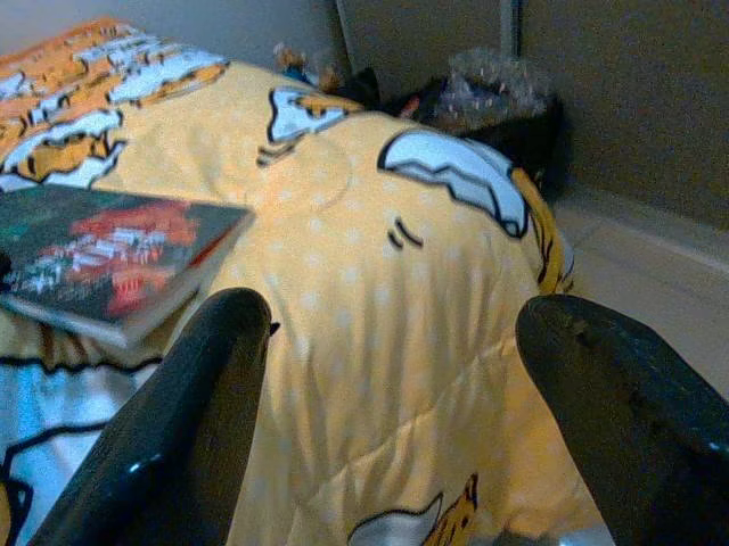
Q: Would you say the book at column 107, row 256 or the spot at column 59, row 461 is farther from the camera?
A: The book at column 107, row 256 is the farther one.
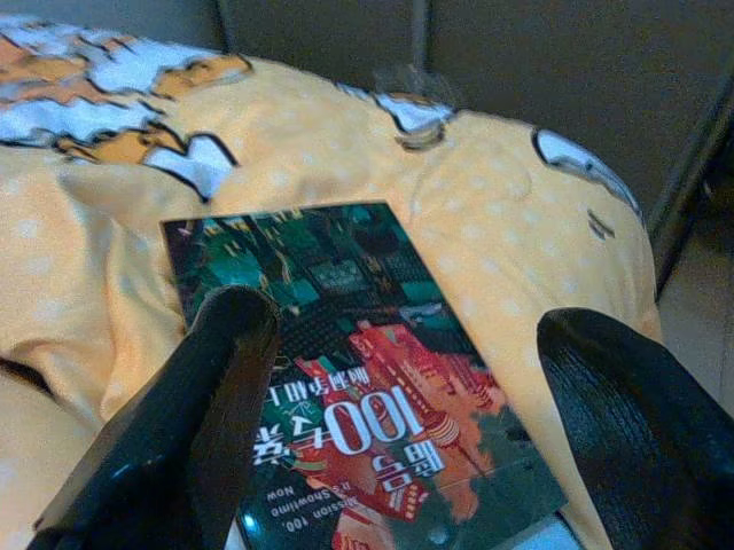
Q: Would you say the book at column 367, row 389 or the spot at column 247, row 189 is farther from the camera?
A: The spot at column 247, row 189 is the farther one.
